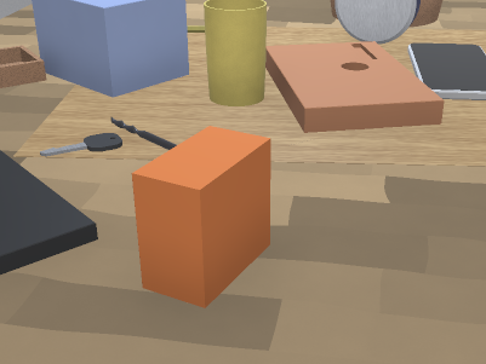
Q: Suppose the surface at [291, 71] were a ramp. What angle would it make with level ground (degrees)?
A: around 1 deg
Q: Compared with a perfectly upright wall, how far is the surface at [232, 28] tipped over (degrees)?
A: around 1 deg
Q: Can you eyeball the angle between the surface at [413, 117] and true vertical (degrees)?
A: around 0 deg
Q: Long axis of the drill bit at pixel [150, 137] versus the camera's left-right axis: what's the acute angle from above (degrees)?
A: around 47 deg
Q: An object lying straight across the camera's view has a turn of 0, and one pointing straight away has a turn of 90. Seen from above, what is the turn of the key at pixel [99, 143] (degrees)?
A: around 26 deg
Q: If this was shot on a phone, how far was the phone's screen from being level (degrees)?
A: around 64 deg
